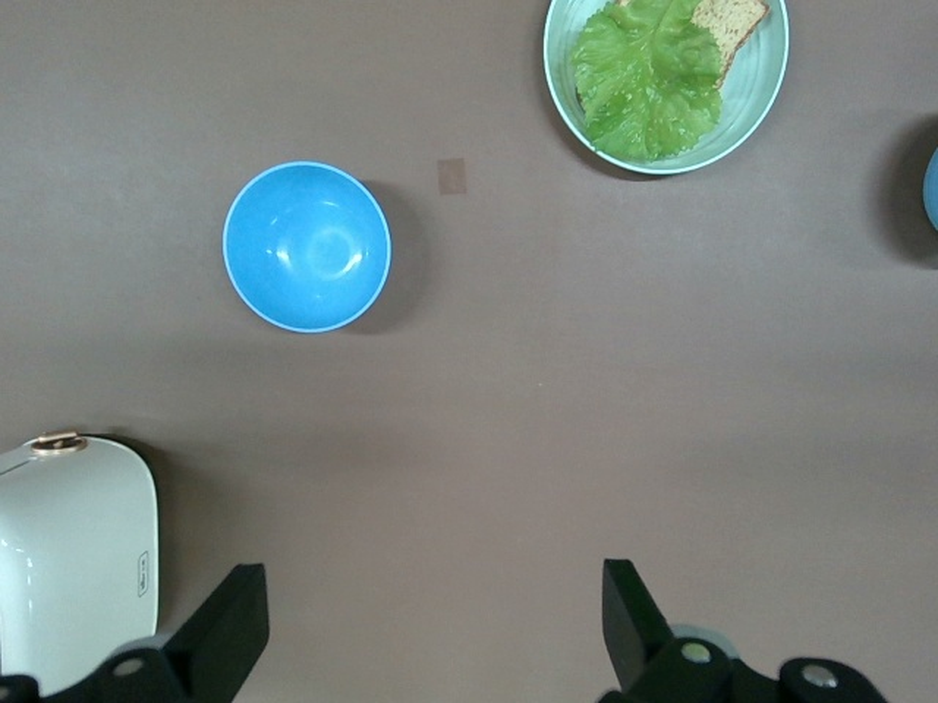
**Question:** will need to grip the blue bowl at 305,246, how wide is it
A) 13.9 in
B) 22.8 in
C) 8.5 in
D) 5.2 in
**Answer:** D

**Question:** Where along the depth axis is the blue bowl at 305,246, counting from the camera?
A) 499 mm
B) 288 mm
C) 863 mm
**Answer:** A

